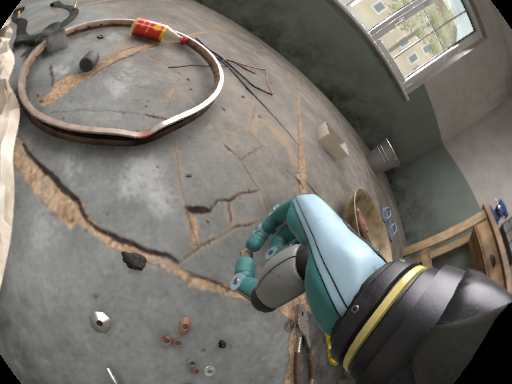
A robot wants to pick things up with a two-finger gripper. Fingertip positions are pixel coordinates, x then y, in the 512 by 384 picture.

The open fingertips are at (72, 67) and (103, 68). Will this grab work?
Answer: Yes

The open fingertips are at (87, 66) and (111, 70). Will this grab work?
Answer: No

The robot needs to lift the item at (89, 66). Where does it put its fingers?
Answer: [[75, 66], [103, 63]]

